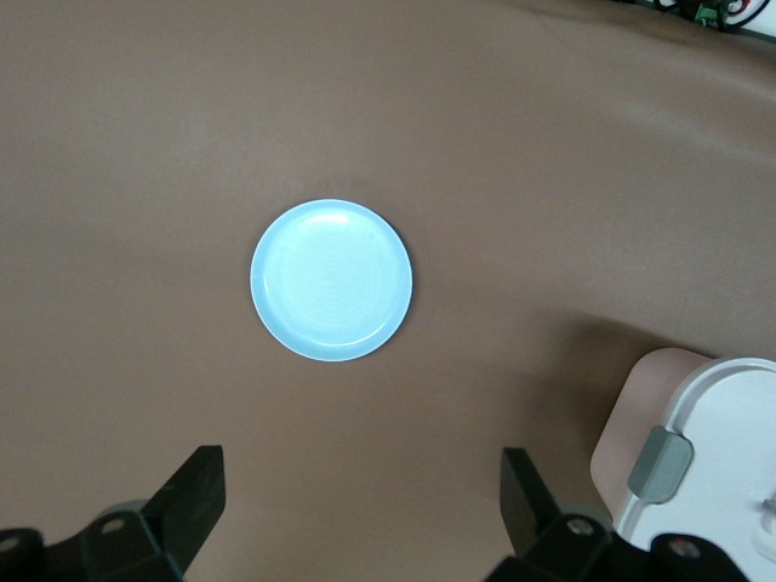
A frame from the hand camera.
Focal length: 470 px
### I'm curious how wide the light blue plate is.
Around 18.4cm.

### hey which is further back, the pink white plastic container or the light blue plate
The light blue plate.

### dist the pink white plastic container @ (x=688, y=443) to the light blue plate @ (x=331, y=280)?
Around 38.4cm.

